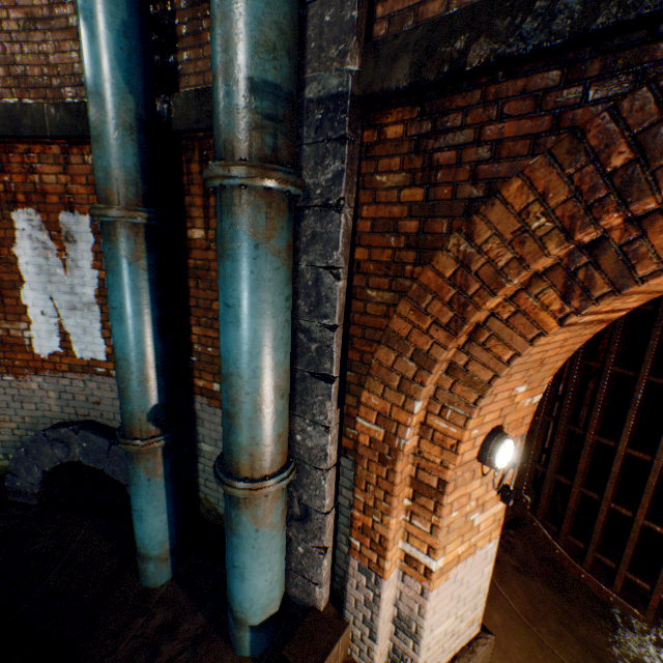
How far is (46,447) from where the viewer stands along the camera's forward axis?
3908 mm

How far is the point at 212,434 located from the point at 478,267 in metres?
3.02

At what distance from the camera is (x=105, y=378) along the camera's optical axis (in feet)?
12.4

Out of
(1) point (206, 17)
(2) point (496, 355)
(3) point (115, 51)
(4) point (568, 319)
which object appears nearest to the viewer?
(4) point (568, 319)

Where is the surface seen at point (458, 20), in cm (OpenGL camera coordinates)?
(62, 152, -162)

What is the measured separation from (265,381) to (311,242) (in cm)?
101

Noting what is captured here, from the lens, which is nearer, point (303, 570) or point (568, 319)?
point (568, 319)

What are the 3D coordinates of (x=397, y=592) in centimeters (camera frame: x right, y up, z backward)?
(52, -207, -263)

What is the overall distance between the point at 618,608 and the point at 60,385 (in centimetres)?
697

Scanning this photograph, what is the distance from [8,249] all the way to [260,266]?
3.40 m

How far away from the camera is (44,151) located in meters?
3.28

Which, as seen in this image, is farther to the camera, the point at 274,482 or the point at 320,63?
the point at 274,482

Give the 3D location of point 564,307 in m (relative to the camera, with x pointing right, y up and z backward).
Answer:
(1.13, 0.12, -1.60)

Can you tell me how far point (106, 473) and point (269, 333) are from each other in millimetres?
3281

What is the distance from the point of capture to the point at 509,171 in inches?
65.6

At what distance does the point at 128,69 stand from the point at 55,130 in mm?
1329

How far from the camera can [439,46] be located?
1695 mm

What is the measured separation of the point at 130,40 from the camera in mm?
2361

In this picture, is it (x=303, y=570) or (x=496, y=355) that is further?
(x=303, y=570)

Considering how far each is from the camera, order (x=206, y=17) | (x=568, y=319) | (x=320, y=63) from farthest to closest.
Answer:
(x=206, y=17) > (x=320, y=63) > (x=568, y=319)

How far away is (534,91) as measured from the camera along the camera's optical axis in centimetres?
155

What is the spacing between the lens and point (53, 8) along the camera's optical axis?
2.96m

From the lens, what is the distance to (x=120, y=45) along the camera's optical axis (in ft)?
7.66
